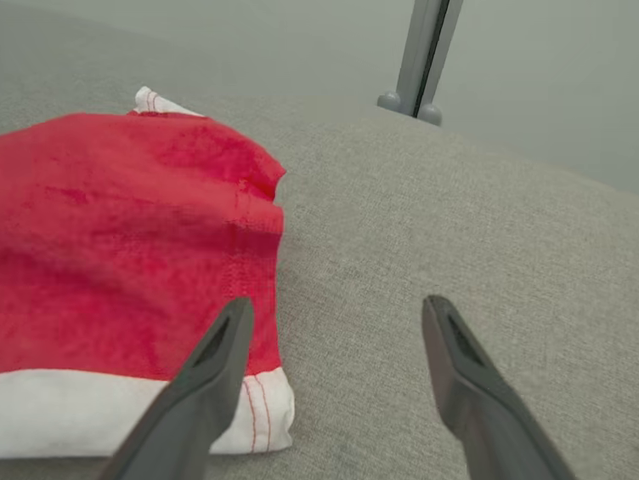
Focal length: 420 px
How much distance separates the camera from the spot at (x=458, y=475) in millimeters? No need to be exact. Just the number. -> 151
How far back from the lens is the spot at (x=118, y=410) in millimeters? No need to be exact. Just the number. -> 136
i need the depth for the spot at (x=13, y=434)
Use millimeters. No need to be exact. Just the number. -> 129
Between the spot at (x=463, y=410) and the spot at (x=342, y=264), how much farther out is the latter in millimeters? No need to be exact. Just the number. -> 149
